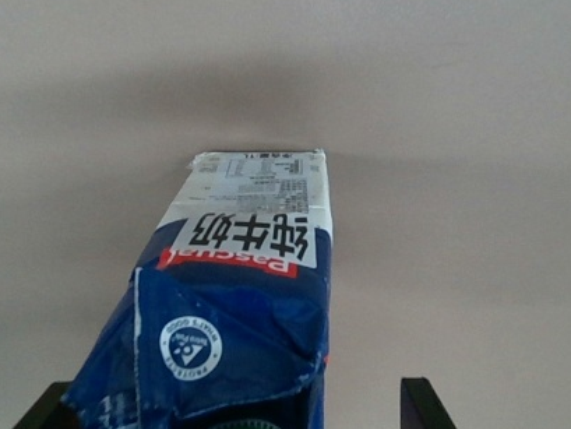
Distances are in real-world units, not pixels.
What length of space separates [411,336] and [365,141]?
13.5 cm

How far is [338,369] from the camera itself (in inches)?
14.61

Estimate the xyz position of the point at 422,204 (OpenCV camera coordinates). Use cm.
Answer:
(8.2, -0.6, 32.5)

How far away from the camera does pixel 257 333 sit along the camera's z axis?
0.15 meters

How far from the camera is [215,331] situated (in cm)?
15.4

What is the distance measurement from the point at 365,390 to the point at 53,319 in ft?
0.71

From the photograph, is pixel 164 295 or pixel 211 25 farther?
pixel 211 25

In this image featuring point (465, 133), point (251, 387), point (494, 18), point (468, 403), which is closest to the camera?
point (251, 387)

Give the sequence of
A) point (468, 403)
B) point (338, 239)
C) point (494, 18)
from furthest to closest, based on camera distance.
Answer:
point (468, 403) → point (338, 239) → point (494, 18)

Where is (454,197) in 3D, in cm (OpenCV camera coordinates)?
(10.0, -1.0, 32.3)

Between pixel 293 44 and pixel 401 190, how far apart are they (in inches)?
4.18

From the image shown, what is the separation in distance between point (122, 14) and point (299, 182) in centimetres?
13.6

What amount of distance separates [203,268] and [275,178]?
0.363ft

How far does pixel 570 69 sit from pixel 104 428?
28.7cm

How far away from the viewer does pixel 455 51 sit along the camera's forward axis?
0.957ft

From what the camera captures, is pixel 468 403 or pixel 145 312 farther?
pixel 468 403

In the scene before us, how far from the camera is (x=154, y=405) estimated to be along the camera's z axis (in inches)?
5.55

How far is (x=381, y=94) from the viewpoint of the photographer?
0.30 m

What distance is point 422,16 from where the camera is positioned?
286 mm

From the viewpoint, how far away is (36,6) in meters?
0.29

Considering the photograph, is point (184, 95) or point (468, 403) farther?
point (468, 403)

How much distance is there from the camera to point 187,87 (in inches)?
11.98

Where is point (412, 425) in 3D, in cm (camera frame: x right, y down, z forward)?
(3.2, 5.3, 13.9)
